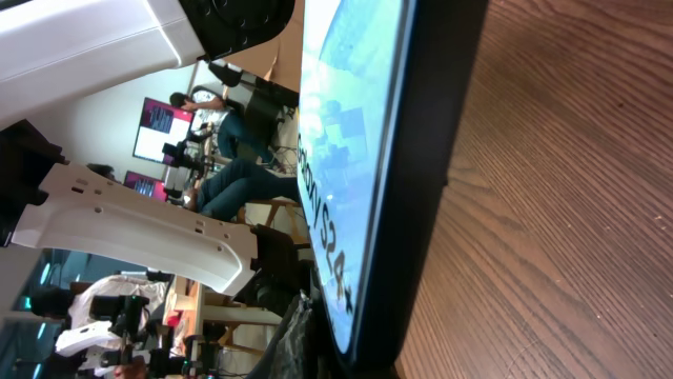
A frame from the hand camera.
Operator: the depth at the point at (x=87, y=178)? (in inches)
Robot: 11.5 in.
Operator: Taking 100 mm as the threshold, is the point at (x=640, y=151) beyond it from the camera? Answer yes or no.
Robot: Yes.
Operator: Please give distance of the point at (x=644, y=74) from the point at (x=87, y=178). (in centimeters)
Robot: 44.0 cm.
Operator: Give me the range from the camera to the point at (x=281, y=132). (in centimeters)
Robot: 443.4 cm.
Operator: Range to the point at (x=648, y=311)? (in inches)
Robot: 8.0 in.
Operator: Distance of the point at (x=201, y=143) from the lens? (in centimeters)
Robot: 323.3 cm.
